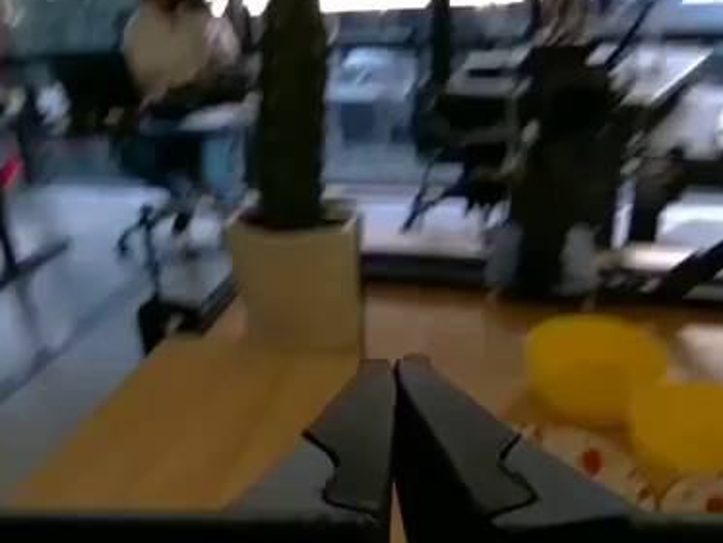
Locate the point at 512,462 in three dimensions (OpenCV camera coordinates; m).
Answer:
(0.016, 0.021, 0.068)

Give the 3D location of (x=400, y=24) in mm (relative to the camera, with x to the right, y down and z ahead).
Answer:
(183, -1203, 3075)

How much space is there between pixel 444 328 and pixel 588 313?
0.16 m

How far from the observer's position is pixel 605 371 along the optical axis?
0.58m

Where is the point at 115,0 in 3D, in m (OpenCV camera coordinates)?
(-1.301, -1.426, 3.245)

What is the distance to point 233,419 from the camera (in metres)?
0.48

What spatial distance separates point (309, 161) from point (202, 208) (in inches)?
96.68

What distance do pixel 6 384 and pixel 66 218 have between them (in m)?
1.59

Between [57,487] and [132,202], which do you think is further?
[132,202]

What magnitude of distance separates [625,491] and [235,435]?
0.29 m

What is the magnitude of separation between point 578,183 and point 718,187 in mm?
589

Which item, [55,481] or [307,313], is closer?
[55,481]

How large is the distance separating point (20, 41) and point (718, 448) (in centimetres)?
393.1

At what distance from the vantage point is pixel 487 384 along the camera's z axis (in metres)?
0.59

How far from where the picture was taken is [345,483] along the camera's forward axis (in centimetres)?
6.3

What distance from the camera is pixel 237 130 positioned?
75.91 inches

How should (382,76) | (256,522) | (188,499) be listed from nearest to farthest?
(256,522) → (188,499) → (382,76)

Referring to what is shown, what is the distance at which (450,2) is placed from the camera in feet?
4.05

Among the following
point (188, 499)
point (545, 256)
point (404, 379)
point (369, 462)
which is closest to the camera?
point (369, 462)

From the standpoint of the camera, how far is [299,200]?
0.59m

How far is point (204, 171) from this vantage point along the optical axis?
2816 millimetres

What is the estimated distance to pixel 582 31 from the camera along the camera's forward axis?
59.53 inches

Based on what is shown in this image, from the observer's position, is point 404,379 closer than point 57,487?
Yes
